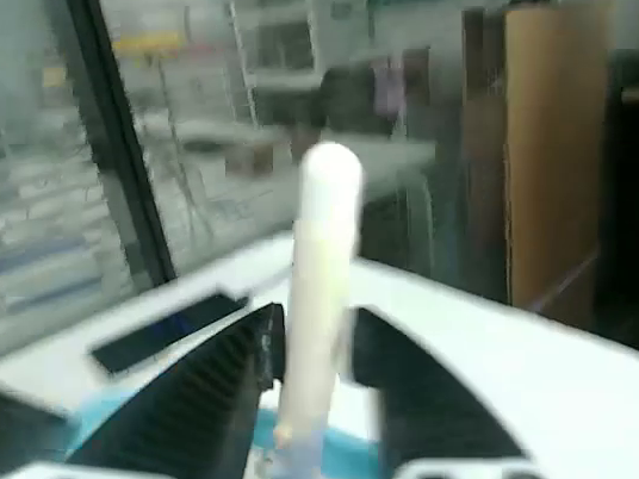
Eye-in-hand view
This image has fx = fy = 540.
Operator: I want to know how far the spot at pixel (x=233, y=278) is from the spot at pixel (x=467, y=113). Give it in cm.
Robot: 67.5
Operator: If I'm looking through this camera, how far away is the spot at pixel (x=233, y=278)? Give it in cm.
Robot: 70.6
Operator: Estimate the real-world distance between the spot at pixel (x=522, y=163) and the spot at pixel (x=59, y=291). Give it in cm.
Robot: 95.8
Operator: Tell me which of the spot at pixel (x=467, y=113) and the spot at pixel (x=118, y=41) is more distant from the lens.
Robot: spot at pixel (x=467, y=113)
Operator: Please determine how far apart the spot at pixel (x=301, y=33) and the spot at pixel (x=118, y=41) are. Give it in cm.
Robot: 29.2
